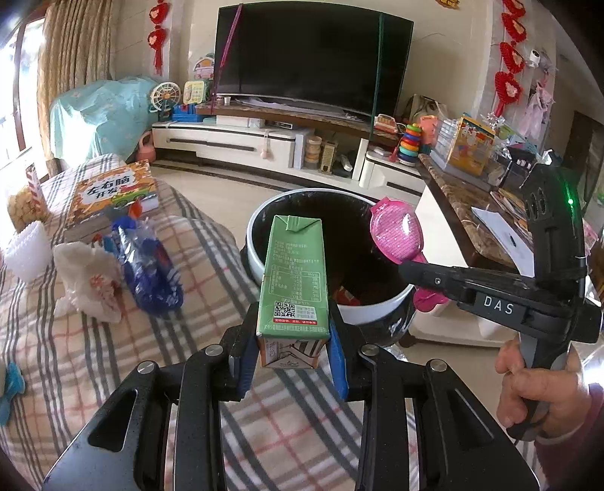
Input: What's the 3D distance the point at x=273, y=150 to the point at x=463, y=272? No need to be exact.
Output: around 1316 mm
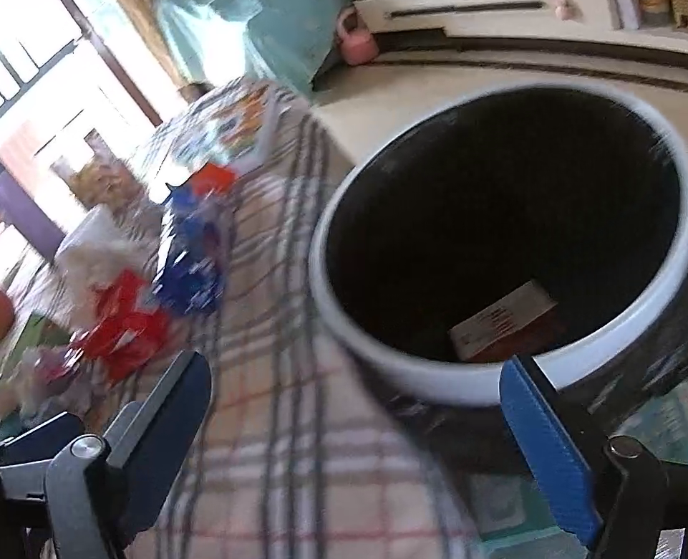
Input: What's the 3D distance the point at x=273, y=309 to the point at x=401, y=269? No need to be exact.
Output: around 92 mm
